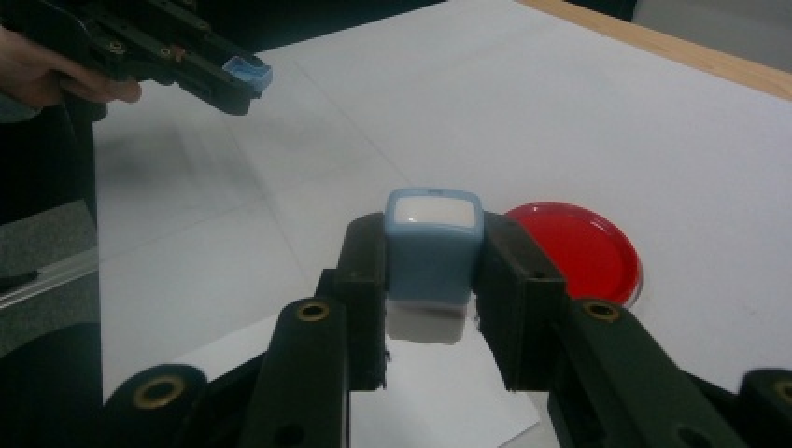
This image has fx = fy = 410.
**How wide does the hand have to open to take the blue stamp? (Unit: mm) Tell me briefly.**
21 mm or so.

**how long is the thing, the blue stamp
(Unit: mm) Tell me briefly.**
About 29 mm.

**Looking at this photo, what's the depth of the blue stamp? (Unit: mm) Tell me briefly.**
Maybe 91 mm.

